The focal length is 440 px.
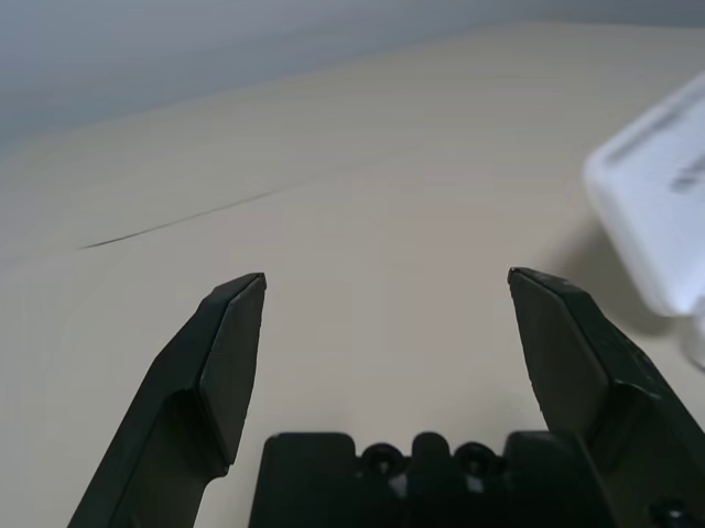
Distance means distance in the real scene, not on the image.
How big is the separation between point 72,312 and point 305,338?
0.182 meters

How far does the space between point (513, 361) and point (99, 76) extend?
0.839 meters

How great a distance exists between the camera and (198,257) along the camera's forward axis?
34.6cm

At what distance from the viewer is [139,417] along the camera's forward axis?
7.2cm

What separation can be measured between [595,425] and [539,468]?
0.027 m

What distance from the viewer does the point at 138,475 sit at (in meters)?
0.066

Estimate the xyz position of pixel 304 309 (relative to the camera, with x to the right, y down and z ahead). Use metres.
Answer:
(-0.030, 0.026, 0.271)

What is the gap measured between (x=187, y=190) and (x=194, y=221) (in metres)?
0.084

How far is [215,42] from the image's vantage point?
75.9 cm

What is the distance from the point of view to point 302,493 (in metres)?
0.060

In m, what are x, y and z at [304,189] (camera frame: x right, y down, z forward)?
(-0.048, -0.076, 0.427)

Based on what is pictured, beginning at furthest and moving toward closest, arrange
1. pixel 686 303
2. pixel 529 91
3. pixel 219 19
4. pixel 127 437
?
pixel 219 19, pixel 529 91, pixel 686 303, pixel 127 437

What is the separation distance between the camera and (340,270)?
0.988 ft

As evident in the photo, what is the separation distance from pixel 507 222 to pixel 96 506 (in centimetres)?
30.8

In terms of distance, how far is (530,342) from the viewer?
0.360 feet

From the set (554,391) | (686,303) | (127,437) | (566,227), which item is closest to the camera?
(127,437)

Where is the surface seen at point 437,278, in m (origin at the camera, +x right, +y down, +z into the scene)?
(0.054, 0.007, 0.277)

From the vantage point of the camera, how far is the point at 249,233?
367 millimetres

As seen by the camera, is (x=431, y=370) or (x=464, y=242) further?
(x=464, y=242)

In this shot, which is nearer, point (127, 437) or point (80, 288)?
point (127, 437)

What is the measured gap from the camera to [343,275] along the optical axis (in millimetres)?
296

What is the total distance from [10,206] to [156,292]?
0.355 meters

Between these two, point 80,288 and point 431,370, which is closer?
point 431,370
